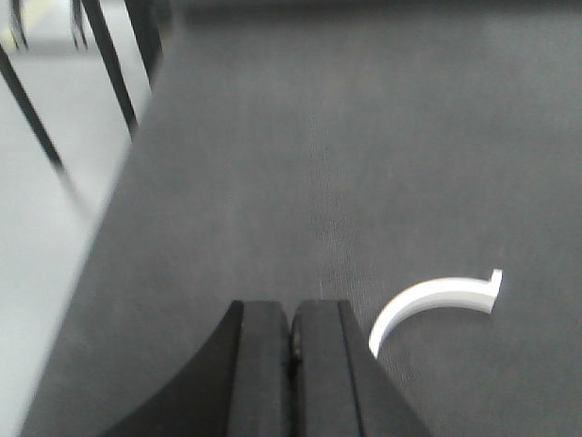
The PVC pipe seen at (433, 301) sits 41.6 cm from the camera.
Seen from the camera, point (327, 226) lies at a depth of 48.7 cm.
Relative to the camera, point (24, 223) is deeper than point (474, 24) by 68.1 cm.
